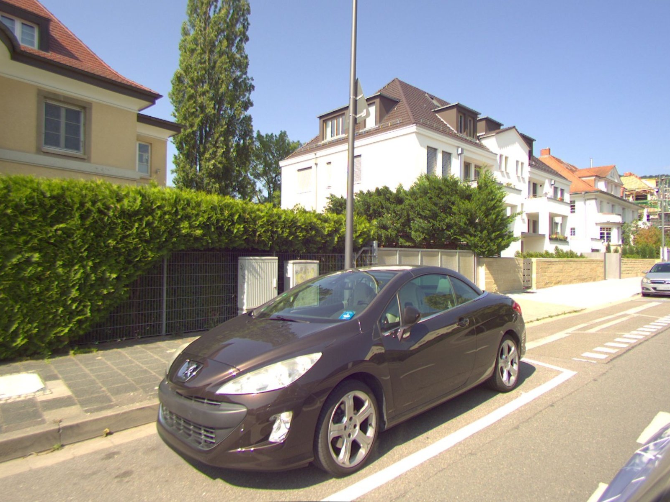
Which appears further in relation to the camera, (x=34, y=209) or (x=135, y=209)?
(x=135, y=209)

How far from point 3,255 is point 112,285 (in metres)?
1.44

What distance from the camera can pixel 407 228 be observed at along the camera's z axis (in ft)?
54.0

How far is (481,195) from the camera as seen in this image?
14.6 meters

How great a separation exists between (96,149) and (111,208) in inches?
379

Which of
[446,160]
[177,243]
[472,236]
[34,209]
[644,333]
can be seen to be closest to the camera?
[34,209]

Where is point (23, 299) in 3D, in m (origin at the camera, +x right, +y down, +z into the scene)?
(-4.21, 0.63, 5.43)

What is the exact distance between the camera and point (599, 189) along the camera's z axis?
1806 inches

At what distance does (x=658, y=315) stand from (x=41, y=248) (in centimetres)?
1354

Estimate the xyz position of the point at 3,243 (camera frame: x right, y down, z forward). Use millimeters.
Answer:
(-4365, -98, 5273)

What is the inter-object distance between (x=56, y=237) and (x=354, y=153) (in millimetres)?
4620

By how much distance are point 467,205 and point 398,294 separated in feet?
35.5

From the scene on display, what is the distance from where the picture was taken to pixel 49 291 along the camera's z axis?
560cm

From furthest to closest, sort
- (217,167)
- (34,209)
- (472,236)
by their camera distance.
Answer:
1. (217,167)
2. (472,236)
3. (34,209)

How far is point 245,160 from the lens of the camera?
48195 mm

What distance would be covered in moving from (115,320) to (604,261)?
26.2 meters

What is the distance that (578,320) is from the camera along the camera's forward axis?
33.5 ft

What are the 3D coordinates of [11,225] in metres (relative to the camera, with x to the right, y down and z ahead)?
(-4.32, -0.33, 5.35)

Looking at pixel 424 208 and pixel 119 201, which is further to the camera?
pixel 424 208

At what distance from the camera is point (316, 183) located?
27.9 m

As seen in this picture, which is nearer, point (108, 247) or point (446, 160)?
point (108, 247)

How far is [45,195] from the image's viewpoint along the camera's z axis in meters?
5.63

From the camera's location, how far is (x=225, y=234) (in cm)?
763
